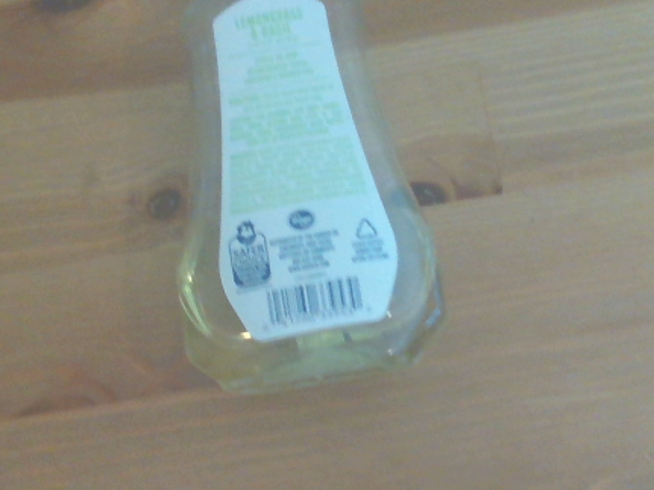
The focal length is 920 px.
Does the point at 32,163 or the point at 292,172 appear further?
the point at 32,163

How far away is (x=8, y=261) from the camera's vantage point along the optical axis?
11.58 inches

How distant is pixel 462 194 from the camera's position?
29.4cm

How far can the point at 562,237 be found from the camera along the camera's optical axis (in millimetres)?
289

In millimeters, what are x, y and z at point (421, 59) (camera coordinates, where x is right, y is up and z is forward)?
(31, 62, 306)

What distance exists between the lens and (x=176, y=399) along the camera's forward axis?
282 mm

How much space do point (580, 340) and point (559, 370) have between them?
0.038ft

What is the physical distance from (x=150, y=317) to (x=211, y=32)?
0.295 ft

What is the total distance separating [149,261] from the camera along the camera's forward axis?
29.3 cm

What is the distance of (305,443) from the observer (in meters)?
0.277

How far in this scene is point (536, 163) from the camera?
295 mm

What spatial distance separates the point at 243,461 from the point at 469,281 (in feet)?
0.292

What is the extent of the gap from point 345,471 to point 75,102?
14.9 cm

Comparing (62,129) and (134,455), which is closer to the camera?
(134,455)

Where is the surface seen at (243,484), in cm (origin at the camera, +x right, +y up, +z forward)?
(-2.5, -7.2, 27.5)

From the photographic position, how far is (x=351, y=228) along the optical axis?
0.259 meters

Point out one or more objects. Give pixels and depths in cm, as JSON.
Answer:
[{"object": "white label", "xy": [295, 160], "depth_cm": 26.5}]
